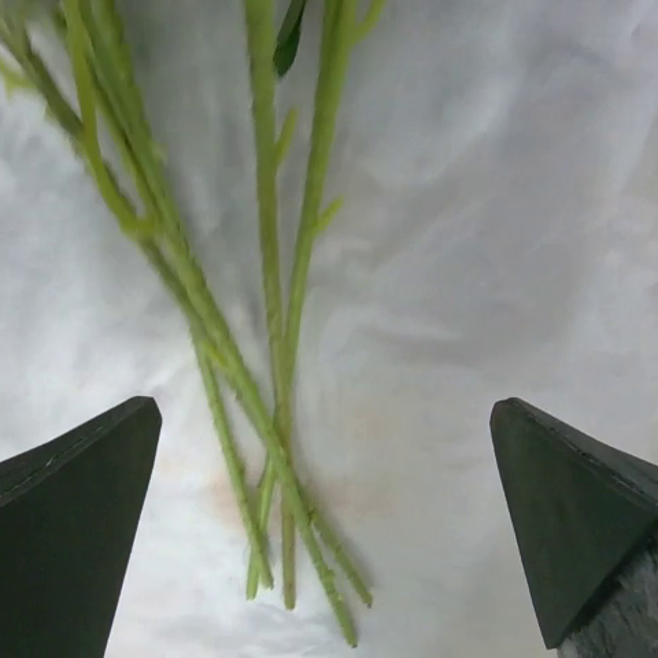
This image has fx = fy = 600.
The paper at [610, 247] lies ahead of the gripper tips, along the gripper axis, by 6.2 cm.
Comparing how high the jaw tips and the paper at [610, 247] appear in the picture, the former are lower.
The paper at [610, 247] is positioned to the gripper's right.
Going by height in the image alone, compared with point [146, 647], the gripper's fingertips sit higher.
